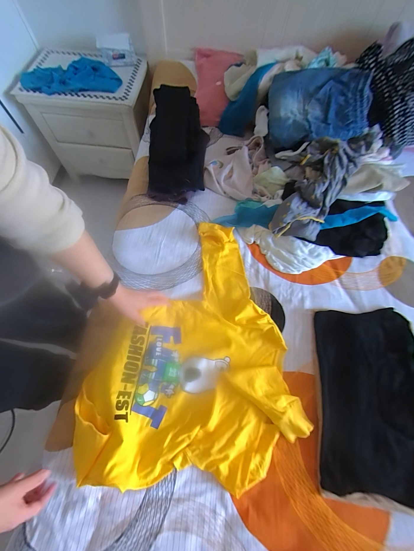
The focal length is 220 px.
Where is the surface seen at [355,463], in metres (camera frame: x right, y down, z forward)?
(0.321, 0.406, 0.466)

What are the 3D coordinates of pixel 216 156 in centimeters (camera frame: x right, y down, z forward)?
(3.8, -48.6, 88.1)

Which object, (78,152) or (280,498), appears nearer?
(280,498)

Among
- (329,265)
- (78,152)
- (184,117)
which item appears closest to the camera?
(329,265)

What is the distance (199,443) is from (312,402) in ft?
0.925

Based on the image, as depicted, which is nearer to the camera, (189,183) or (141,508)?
(141,508)

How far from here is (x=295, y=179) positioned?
722 mm

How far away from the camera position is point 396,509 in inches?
17.05

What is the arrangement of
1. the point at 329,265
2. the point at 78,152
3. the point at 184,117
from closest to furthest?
the point at 329,265, the point at 184,117, the point at 78,152

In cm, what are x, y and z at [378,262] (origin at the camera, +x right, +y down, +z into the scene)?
(55.6, -4.3, 69.9)

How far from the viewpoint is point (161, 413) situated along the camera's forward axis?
19.41 inches

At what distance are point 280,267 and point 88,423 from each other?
0.622 m

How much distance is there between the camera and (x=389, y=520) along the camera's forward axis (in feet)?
1.401

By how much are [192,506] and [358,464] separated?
36.2cm

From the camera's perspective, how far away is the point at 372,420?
49.6 centimetres

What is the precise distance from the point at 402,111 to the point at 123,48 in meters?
1.105

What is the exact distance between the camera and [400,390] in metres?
0.515

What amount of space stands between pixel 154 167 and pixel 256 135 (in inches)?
15.98

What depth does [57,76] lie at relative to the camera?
0.854 m

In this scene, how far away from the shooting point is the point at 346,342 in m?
0.553

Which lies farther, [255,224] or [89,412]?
[255,224]

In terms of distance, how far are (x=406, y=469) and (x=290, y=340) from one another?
32.8cm

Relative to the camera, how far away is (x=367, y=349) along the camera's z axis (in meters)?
0.544
